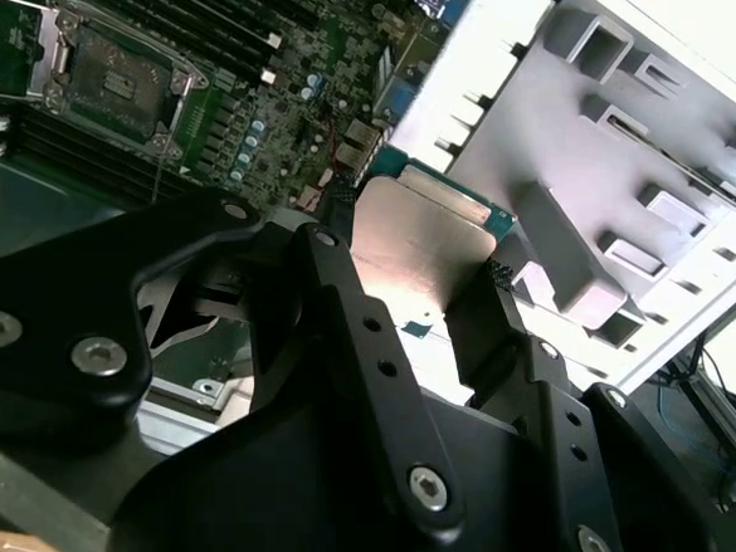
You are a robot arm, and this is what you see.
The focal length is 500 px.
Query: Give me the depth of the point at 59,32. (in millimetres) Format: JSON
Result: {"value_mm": 308}
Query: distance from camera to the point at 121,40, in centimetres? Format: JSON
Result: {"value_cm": 31.5}
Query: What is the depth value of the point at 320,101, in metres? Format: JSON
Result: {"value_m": 0.335}
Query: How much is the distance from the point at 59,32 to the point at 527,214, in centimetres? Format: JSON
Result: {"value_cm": 33.4}
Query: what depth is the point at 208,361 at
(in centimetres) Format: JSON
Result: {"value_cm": 29.4}
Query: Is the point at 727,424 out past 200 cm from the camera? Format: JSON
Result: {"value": false}
